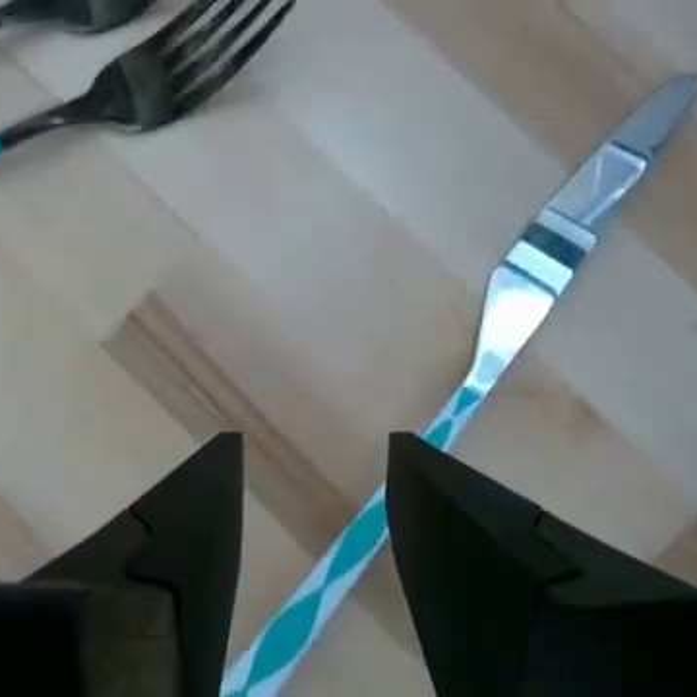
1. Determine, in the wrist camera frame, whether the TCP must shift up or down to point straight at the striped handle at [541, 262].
Up, as the camera sees it.
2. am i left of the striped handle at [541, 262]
Yes
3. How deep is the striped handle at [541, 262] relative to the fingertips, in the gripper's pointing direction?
The striped handle at [541, 262]: 3.1 inches.
